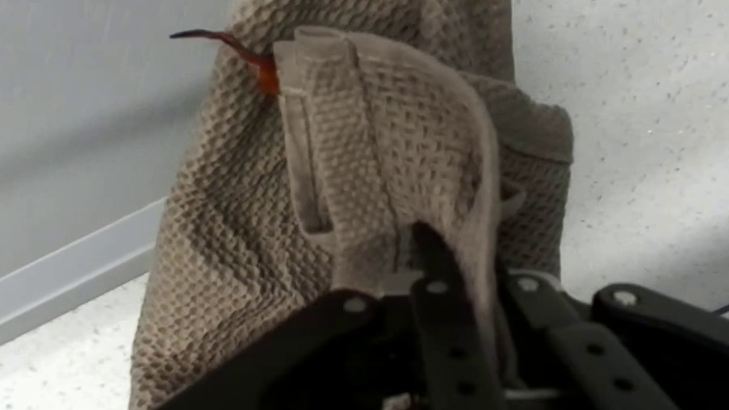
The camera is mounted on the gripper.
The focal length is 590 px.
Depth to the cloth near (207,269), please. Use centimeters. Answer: Roughly 16.5 cm
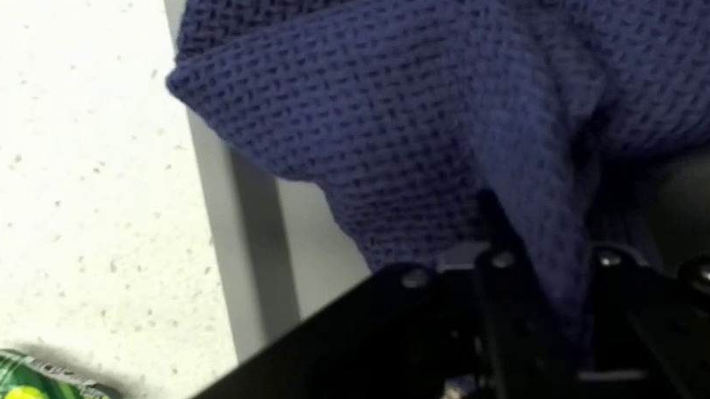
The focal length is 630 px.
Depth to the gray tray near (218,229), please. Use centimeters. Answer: Roughly 21.4 cm
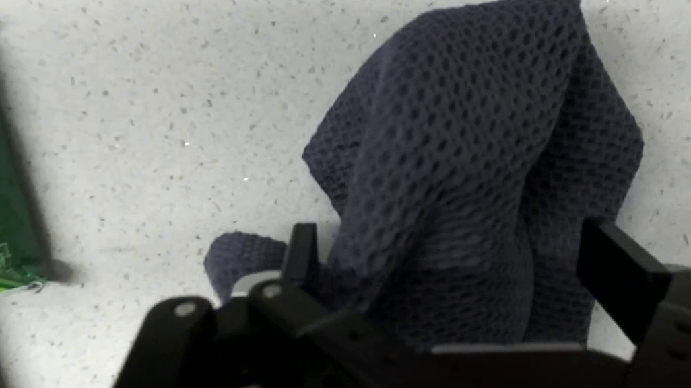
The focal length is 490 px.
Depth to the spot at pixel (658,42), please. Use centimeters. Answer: Roughly 21.0 cm
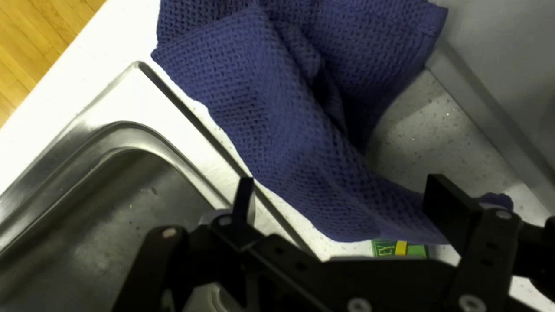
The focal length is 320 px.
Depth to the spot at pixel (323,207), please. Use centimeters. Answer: Roughly 20.0 cm
